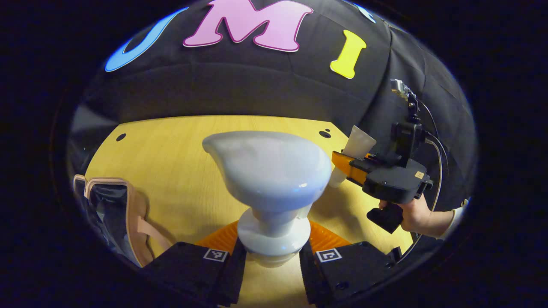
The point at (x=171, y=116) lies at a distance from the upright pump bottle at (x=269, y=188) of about 60.4 cm.
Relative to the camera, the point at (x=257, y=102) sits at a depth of 49.0 cm.
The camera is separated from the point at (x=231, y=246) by 7.7 cm.
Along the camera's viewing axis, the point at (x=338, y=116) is 64.4 cm out.
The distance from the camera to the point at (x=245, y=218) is 9.5 cm.
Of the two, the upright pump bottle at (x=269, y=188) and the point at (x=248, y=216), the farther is the point at (x=248, y=216).
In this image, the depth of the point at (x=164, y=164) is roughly 28.8 cm.
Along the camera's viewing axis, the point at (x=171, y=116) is 42.2 cm out.
